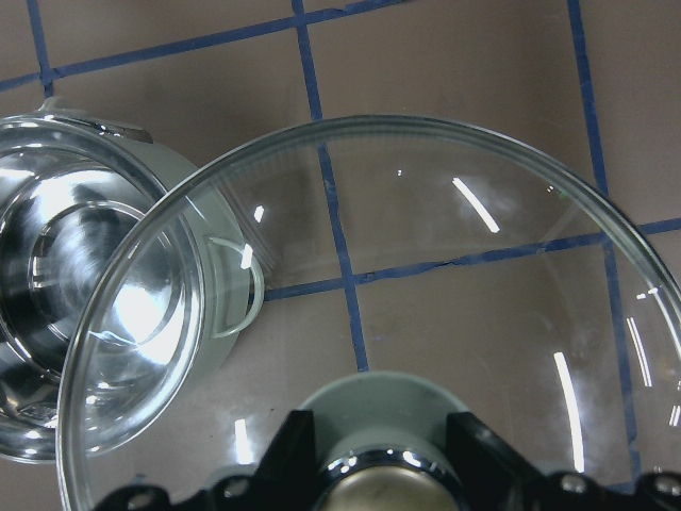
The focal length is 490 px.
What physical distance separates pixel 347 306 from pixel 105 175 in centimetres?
23.3

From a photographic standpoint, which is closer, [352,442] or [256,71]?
[352,442]

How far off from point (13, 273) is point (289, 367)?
253mm

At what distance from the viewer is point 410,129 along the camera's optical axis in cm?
20.9

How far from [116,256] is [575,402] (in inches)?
16.33

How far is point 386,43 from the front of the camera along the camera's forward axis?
43.4cm

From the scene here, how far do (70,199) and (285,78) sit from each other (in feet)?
0.69

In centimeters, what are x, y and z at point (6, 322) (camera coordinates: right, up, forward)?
(-28.4, -5.8, 40.8)

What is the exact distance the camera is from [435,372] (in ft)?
1.50

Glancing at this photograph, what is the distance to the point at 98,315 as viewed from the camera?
20.6 centimetres

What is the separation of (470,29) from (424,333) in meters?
0.27

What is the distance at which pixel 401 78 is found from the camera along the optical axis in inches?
17.15

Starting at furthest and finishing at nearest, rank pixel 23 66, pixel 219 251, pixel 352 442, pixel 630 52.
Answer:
pixel 23 66 → pixel 630 52 → pixel 219 251 → pixel 352 442

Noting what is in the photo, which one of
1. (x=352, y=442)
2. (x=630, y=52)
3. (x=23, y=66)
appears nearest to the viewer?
(x=352, y=442)

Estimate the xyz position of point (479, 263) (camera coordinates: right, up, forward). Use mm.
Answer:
(120, -10, 446)

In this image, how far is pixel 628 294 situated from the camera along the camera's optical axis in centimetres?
43.6

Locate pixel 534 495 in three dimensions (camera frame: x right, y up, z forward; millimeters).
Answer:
(39, -51, 102)

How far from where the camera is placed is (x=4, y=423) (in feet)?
1.17

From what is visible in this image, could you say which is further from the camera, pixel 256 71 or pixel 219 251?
pixel 256 71

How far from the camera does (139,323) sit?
0.38 metres

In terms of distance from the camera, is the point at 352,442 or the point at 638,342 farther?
the point at 638,342

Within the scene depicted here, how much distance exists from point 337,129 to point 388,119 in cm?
2.2

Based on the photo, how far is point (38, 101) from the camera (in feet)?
1.50
